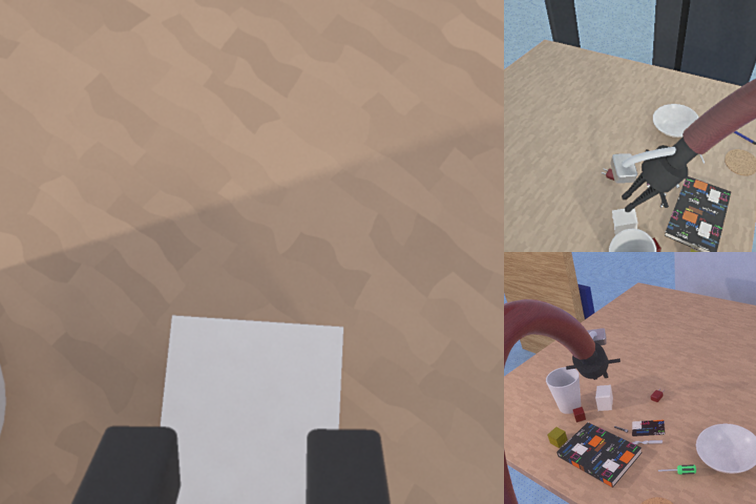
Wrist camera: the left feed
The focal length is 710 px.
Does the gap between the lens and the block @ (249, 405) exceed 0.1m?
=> Yes.
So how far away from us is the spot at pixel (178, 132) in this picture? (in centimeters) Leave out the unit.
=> 23.1
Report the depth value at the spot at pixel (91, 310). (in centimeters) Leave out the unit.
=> 21.7
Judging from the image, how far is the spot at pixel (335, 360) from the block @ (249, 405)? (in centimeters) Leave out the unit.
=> 2.2
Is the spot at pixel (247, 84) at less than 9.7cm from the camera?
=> No.
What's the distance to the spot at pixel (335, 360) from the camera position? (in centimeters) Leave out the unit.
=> 16.3
